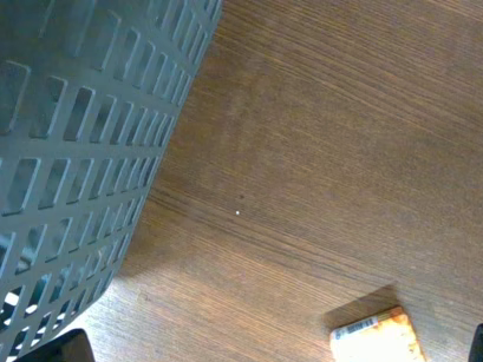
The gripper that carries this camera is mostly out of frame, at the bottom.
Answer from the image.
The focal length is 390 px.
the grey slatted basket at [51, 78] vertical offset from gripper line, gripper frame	Up: 5 centimeters.
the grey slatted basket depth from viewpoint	15 centimeters.
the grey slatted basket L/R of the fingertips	Left.
